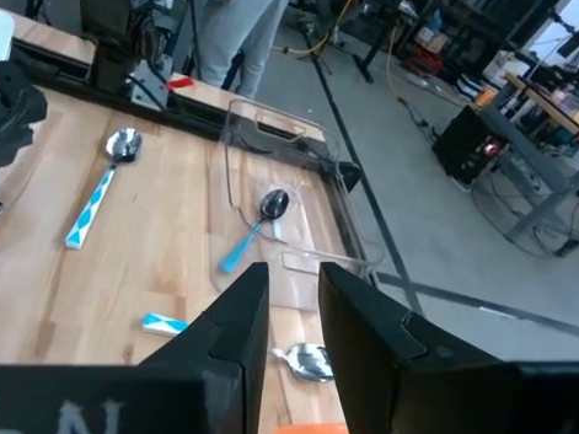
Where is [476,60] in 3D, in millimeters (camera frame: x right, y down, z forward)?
(2382, -1999, 5217)

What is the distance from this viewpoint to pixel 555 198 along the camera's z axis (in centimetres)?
292.6

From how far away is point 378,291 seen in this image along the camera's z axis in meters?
0.088

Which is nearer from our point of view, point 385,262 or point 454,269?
point 385,262

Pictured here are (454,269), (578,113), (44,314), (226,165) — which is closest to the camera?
(44,314)

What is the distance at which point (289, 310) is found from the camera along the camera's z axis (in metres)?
0.448

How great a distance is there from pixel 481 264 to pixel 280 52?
262.4 cm

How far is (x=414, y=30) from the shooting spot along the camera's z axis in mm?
4969

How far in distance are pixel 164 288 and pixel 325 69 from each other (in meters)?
4.041

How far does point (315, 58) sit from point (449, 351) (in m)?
4.491

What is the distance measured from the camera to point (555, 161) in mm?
3186

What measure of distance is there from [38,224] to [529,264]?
321.8 cm

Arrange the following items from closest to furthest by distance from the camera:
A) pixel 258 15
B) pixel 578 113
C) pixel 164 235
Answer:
pixel 164 235
pixel 258 15
pixel 578 113

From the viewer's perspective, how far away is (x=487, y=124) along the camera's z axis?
3266 millimetres

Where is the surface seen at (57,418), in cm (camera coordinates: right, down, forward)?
(-2.1, 1.8, 3.4)

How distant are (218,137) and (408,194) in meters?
2.439

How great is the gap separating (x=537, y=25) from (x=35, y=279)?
218.40 inches

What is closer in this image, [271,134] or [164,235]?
[164,235]

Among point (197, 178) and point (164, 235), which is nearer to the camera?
point (164, 235)

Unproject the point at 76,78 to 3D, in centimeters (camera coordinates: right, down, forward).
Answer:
(-30.1, -19.7, 54.3)

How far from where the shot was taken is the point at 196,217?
48.3cm

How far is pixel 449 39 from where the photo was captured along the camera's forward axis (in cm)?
505.6

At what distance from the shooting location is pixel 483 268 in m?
2.598
